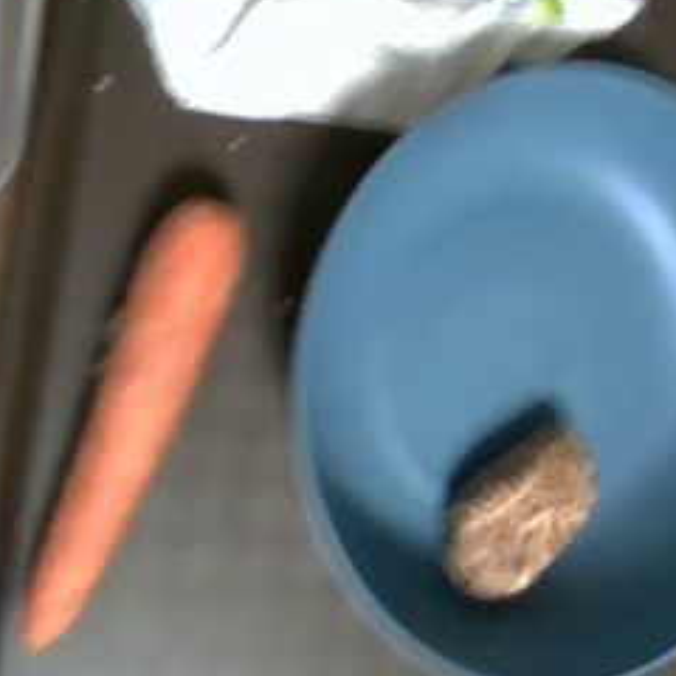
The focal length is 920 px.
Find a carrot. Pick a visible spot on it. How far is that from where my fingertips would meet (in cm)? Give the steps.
Where the fingertips would meet: at (417, 564), depth ~ 9.5 cm
Carrot: at (190, 266), depth ~ 26.2 cm
Forward = object depth - fingertip depth = 26.2 - 9.5 = 16.7 cm
Right of the fingertips ~ -6.7 cm
Down from the fingertips ~ -2.6 cm
Distance = sqrt(forward**2 + right**2 + down**2) = sqrt(16.7**2 + (-6.7)**2 + (-2.6)**2) = 18.2 cm
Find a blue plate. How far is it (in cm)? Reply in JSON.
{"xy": [567, 268], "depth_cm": 34.3}
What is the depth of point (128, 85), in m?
0.281
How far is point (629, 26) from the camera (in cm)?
36.4
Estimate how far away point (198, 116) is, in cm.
29.0
